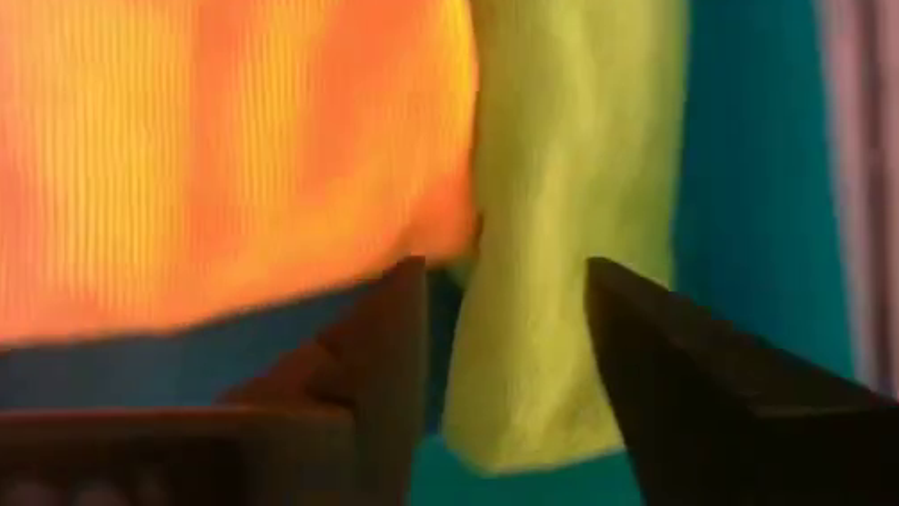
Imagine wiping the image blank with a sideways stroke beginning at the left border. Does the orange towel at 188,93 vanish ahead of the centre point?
yes
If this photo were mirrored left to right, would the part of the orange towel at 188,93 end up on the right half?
yes
